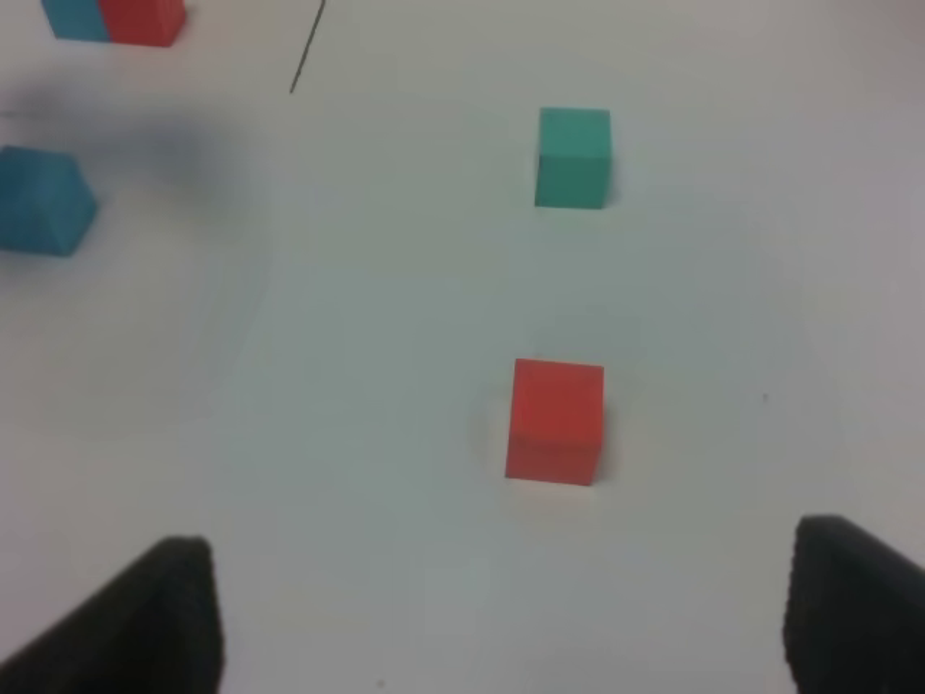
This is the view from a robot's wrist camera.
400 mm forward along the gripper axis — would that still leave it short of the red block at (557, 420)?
No
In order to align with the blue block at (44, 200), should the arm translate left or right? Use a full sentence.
With respect to the fingers, the blue block at (44, 200) is located on the left.
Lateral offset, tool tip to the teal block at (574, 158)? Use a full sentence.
I need to move sideways to line up with the teal block at (574, 158), and the move is 70 mm to the right.
